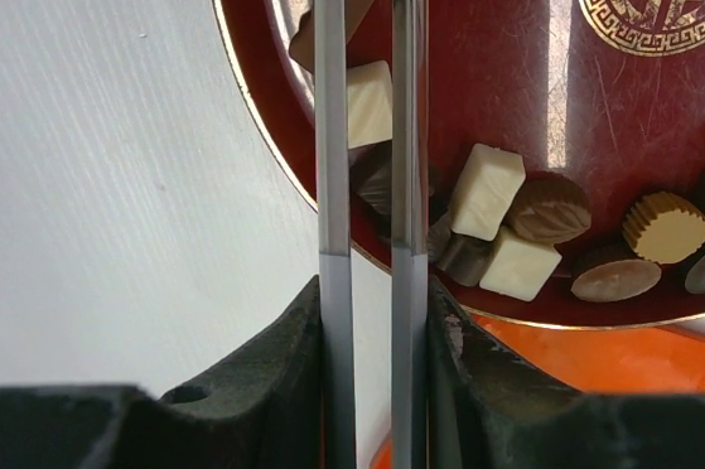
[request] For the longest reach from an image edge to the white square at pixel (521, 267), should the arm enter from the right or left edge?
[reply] left
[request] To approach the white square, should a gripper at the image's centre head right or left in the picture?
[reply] right
